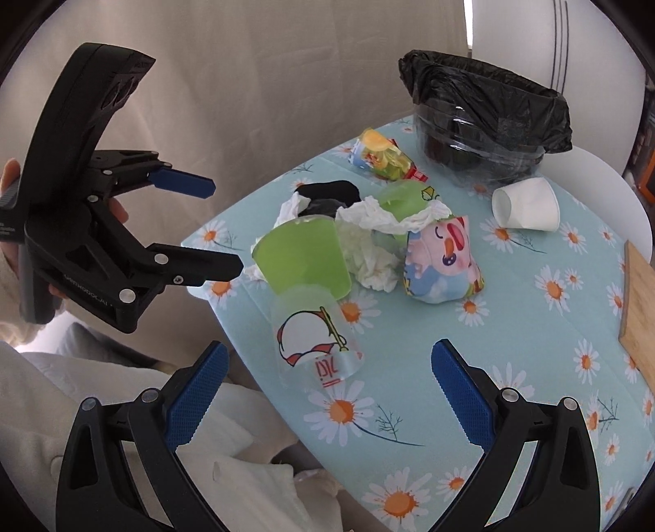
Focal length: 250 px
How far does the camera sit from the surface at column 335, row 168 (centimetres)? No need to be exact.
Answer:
40
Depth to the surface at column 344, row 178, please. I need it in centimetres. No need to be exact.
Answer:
38
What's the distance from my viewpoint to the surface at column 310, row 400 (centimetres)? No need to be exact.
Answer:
21
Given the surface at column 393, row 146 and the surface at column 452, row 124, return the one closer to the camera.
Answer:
surface at column 452, row 124
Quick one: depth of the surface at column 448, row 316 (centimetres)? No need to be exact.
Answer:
23
